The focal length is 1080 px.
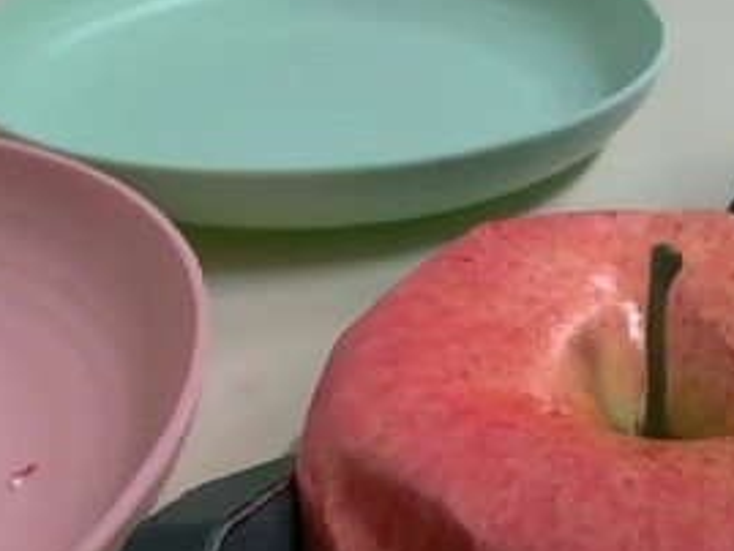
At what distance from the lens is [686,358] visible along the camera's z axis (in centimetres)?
9.5

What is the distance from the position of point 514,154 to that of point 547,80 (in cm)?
8.3

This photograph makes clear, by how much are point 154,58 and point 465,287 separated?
270 millimetres

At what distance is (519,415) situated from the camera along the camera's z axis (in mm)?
82

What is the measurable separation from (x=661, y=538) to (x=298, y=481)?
32 mm

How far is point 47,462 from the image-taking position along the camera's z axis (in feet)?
0.640

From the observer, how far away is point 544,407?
8.5cm

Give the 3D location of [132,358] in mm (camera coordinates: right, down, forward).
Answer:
(-43, 16, 212)

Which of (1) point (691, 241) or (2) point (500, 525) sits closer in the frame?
(2) point (500, 525)

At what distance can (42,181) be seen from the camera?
240 millimetres

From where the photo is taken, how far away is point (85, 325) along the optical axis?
0.745 ft

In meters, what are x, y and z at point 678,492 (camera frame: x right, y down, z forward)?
(0.022, 0.015, 0.073)

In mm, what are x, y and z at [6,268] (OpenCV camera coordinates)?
(-74, -1, 243)

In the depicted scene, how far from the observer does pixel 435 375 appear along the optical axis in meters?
0.088

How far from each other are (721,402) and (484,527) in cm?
2.9

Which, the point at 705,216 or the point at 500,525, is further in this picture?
the point at 705,216

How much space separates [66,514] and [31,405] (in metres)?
0.031

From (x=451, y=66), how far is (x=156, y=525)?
0.912 ft

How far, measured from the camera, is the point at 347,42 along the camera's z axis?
36.2 centimetres

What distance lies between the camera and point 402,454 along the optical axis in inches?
3.17
